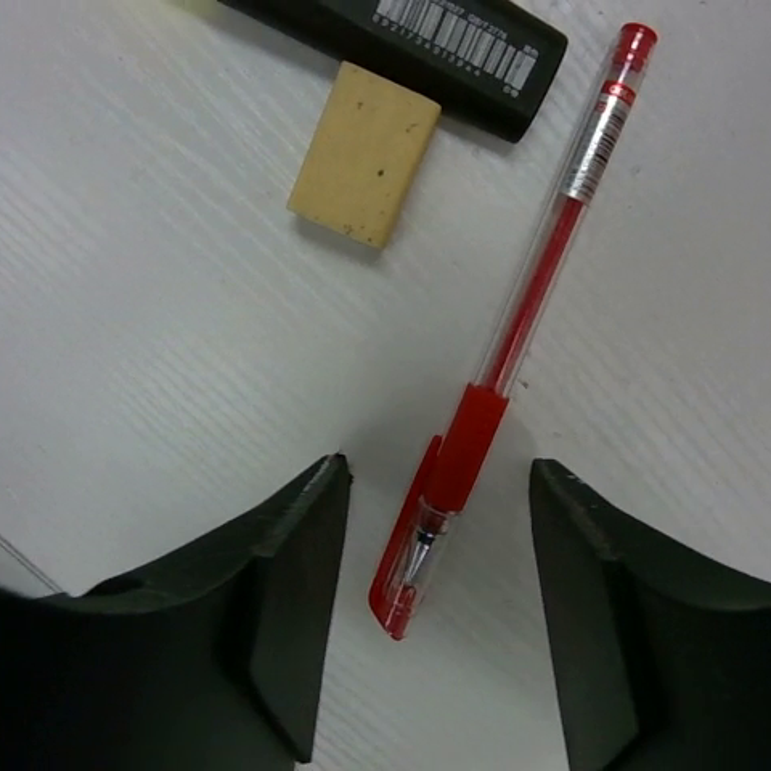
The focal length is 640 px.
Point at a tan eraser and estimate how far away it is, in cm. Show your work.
Location: (375, 127)
Edges: (333, 228), (393, 84)
Span in the image = √((393 - 333)² + (228 - 84)²) = 156 px
Physical span ≈ 3.1 cm
Distance from the camera = focal length × physical span / span in the image = 640 × 3.1 / 156 = 12.7 cm
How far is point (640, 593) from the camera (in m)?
0.07
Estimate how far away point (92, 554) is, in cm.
15.6
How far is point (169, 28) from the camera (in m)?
0.13
